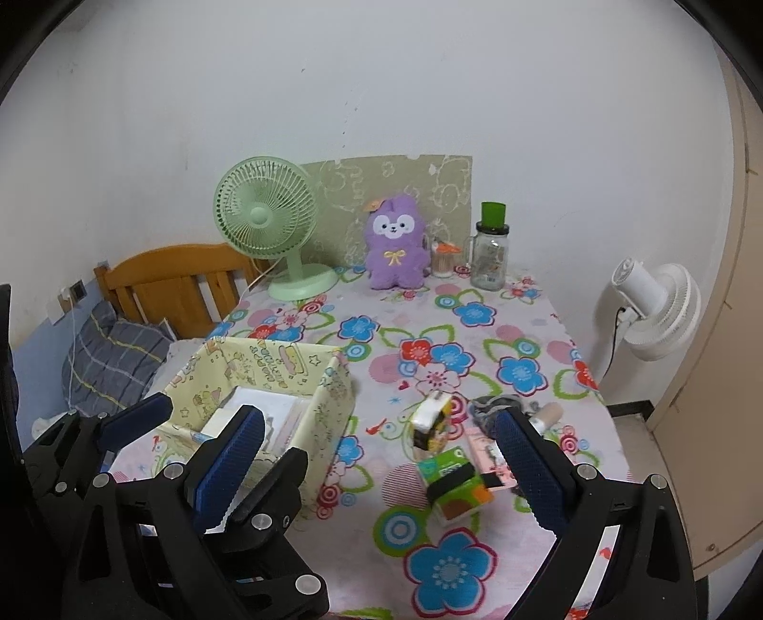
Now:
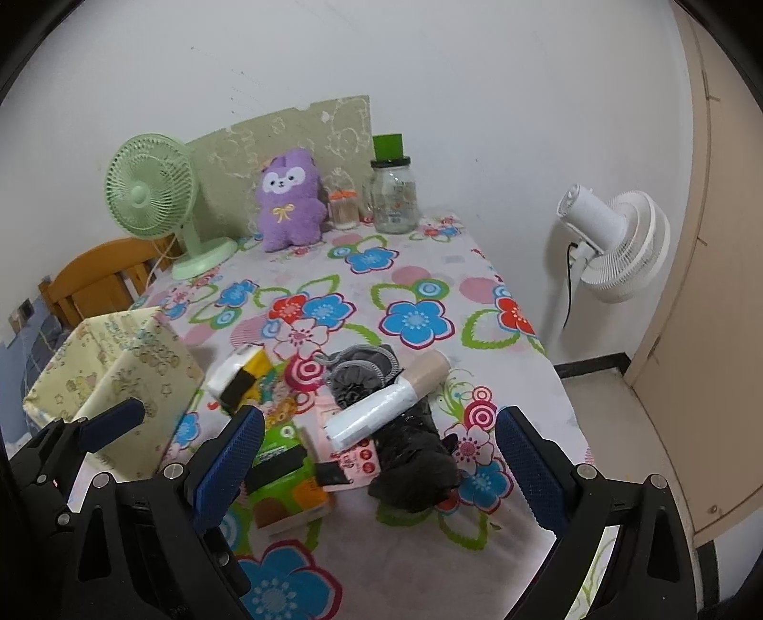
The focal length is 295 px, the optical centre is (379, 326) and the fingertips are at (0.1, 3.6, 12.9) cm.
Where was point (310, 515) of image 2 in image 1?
[478, 508]
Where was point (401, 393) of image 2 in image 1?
[538, 429]
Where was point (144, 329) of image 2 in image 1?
[331, 368]
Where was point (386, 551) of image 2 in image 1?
[521, 529]
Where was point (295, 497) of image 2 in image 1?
[475, 496]
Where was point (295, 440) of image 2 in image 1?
[465, 459]
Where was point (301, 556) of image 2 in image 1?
[468, 537]
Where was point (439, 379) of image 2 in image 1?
[556, 421]
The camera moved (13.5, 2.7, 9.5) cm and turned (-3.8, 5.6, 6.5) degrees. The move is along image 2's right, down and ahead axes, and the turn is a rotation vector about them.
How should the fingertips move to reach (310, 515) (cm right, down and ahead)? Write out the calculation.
Match in image 1: (478, 508)
Lens distortion: too large to triangulate
Depth by eye: about 15.7 cm
Right of the camera: about -4.4 cm
Down from the camera: about 12.1 cm
From the fingertips = (right, down, depth) - fingertips = (-4.4, 12.1, 15.7) - (0.1, 3.6, 12.9) = (-4.5, 8.5, 2.8) cm
Between the fingers? no
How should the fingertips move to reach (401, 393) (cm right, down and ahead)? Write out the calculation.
Match in image 1: (538, 429)
Lens distortion: too large to triangulate
Depth by eye: about 18.6 cm
Right of the camera = (x - centre x) * depth / focal length = (401 - 379) * 18.6 / 295 = 1.4 cm
Down from the camera = (y - centre y) * depth / focal length = (393 - 326) * 18.6 / 295 = 4.2 cm
From the fingertips = (right, down, depth) - fingertips = (1.4, 4.2, 18.6) - (0.1, 3.6, 12.9) = (1.3, 0.6, 5.7) cm
Between the fingers? no
